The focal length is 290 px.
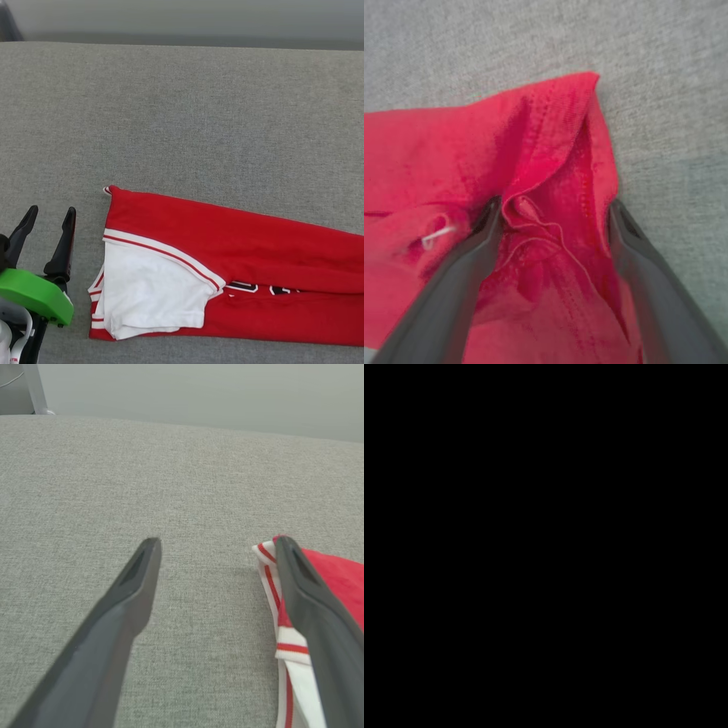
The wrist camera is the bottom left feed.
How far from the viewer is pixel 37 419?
372mm

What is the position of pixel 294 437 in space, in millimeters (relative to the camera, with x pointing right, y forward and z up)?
(156, 383, 152)

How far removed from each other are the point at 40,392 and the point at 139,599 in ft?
2.193

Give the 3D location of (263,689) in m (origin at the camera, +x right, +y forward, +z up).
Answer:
(0.046, 0.164, -0.081)

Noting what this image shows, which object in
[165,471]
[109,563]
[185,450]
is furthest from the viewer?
[185,450]

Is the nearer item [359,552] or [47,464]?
[359,552]

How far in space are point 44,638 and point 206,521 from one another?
5.57 inches

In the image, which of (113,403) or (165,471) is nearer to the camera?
(165,471)

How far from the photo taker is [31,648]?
6.88 inches

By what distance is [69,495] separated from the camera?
25.8 centimetres

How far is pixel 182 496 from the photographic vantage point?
261 mm

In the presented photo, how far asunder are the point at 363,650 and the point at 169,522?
0.189 metres

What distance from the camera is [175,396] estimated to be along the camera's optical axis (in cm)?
57.6

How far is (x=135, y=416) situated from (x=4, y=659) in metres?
0.562

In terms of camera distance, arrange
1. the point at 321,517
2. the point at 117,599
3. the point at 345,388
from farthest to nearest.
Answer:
1. the point at 345,388
2. the point at 321,517
3. the point at 117,599

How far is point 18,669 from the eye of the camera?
0.550ft

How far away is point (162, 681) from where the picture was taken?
0.166 m

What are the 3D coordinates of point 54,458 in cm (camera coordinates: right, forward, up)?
(-12.9, 29.6, 8.9)

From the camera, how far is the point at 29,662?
170 millimetres

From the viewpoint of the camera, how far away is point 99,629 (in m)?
0.071

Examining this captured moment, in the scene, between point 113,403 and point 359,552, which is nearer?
point 359,552

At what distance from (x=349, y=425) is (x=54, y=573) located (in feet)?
2.175

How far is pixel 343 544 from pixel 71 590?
0.212 metres
